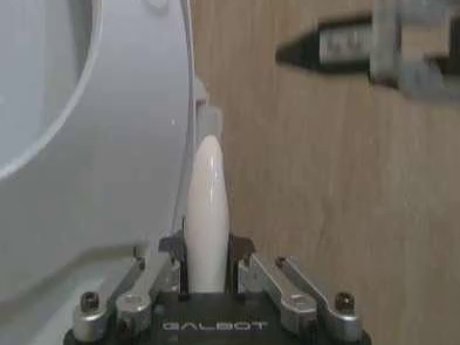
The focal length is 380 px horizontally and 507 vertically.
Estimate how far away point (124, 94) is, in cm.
27.0
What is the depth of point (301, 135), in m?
0.56
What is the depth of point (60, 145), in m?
0.24
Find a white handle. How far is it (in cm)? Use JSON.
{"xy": [207, 214], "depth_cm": 18.3}
